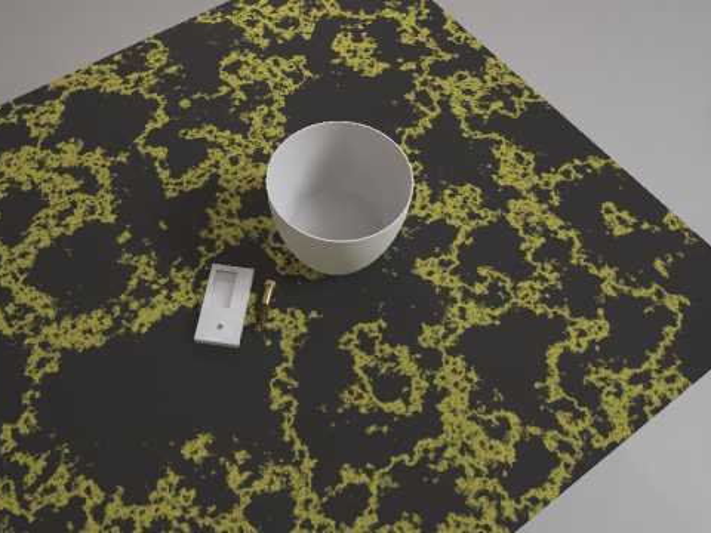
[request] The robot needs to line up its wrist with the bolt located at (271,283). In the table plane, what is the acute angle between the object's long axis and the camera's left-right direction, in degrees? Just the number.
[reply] 80
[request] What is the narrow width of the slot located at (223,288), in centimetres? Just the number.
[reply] 2.1
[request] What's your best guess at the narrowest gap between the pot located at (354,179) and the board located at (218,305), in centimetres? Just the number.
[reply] 4.1
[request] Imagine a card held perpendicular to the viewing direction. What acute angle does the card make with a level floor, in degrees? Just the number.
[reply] 28
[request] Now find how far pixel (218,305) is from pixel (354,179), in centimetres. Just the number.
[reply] 19.2
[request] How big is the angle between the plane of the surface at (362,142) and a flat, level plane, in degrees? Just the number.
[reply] 86
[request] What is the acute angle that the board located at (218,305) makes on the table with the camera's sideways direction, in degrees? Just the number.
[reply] 84
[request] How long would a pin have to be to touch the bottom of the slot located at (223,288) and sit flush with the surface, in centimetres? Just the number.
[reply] 0.5
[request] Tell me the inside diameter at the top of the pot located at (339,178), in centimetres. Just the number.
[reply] 13.1
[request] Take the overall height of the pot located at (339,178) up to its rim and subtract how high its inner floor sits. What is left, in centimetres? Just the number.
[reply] 9.1
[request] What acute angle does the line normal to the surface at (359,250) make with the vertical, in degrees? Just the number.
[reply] 86
